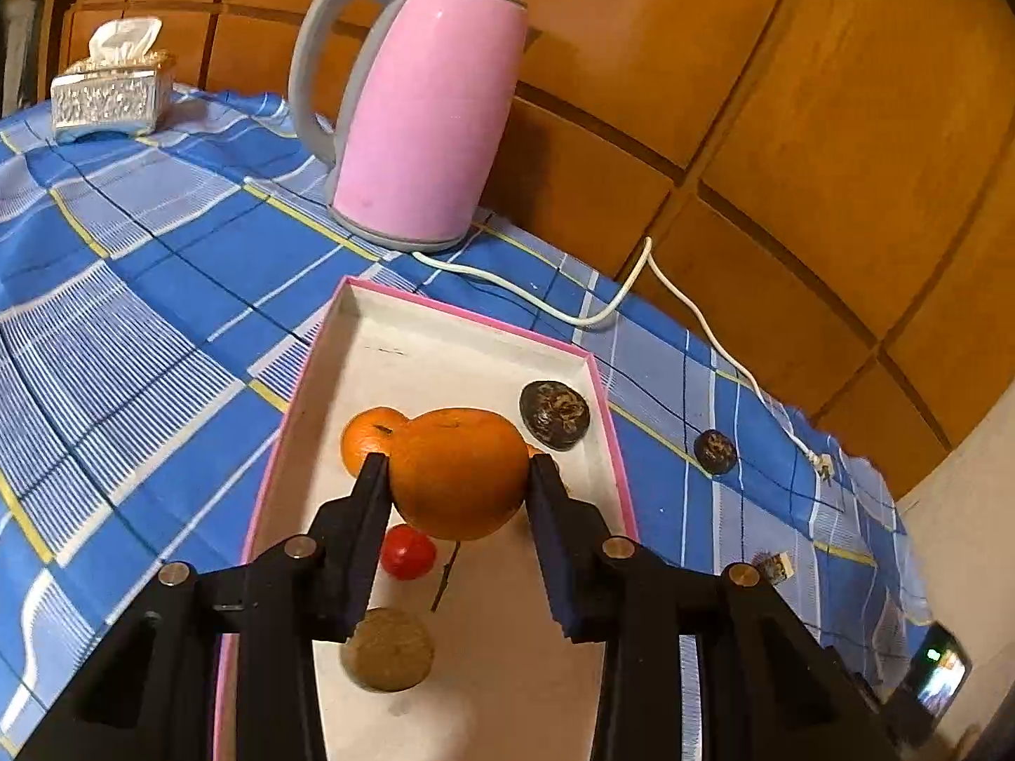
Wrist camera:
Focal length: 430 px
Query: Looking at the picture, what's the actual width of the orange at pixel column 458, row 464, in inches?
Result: 1.4in
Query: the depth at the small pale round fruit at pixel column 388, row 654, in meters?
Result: 0.131m
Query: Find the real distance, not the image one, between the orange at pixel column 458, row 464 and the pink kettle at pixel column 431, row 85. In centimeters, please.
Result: 28.6cm
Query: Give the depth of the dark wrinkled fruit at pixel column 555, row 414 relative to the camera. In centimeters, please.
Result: 26.3cm
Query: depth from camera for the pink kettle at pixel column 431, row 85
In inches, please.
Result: 11.0in
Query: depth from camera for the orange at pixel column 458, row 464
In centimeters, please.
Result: 10.4cm
